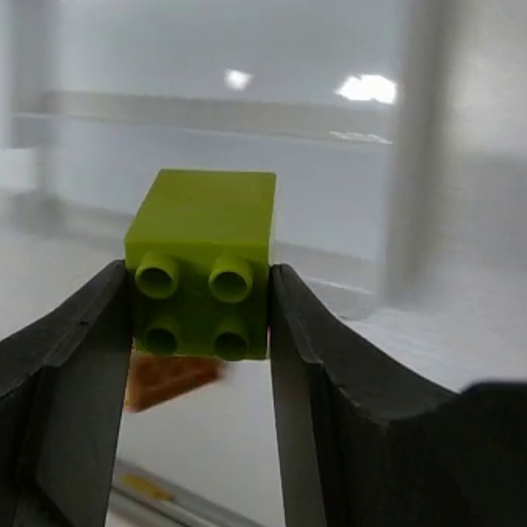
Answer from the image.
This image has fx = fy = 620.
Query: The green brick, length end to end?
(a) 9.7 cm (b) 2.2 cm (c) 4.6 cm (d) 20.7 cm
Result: (c)
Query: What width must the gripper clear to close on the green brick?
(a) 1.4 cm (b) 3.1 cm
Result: (b)
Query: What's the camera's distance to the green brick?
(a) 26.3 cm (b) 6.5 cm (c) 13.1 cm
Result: (c)
